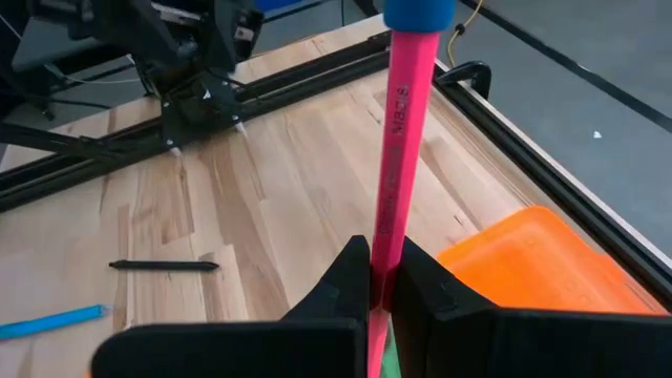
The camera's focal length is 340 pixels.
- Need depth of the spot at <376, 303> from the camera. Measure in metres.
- around 0.089 metres
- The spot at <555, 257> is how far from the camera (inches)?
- around 12.9 inches
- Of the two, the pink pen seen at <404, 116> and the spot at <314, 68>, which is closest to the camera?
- the pink pen seen at <404, 116>
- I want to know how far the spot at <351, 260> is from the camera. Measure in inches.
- around 3.3 inches
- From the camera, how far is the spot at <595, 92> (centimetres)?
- around 173.8 centimetres
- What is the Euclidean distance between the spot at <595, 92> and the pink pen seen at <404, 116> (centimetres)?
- around 217.7 centimetres
